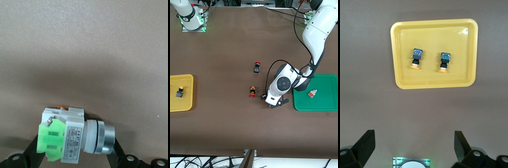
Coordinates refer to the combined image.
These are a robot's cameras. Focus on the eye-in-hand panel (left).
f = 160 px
Prompt: Identify whichever of the spot at pixel (19, 164) and the spot at pixel (11, 39) lies farther from the camera. Reply in plain English.
Response: The spot at pixel (11, 39) is the farther one.

Prompt: How much distance separates the camera from the green-faced white-silver switch at (72, 135)? Reply in plain English.
Response: Roughly 4.7 inches from the viewpoint.

Prompt: How far does the camera sit from the spot at pixel (46, 3)? Reply in plain English.
Response: Estimated at 4.8 inches.

Prompt: What's the distance to the spot at pixel (87, 64) from the camera position? Reply in plain English.
Response: That's 5.4 inches.

Prompt: What's the depth to the spot at pixel (7, 80)? Reply in plain English.
Response: It's 5.4 inches away.

Prompt: distance from camera to the spot at pixel (49, 77)? Reply in plain English.
Response: Its depth is about 5.4 inches.

Prompt: Let me know the depth of the spot at pixel (39, 158). Reply in plain English.
Response: Close to 5.6 inches.

